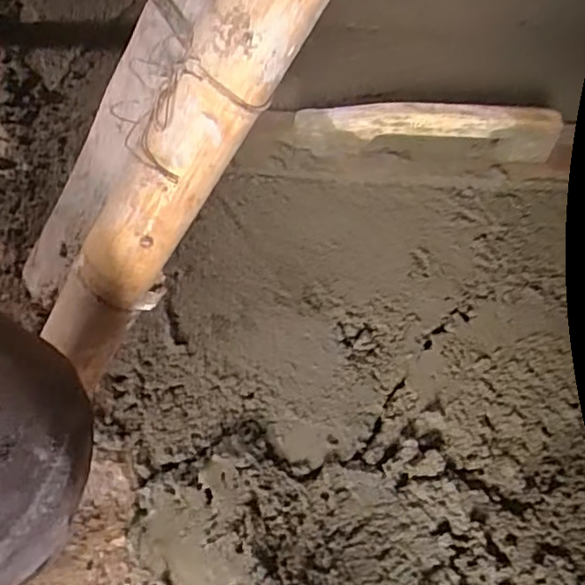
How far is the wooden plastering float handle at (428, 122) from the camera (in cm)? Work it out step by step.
Opposite edges: (295, 126), (560, 136)
Physical size ≈ 29.8 cm
Apparent size = √((560 − 295)² + (136 − 126)²) = 265 px
Focal length ≈ 630 px
Distance from the camera = focal length × physical size ÷ apparent size = 630 × 29.8 ÷ 265 = 70.8 cm
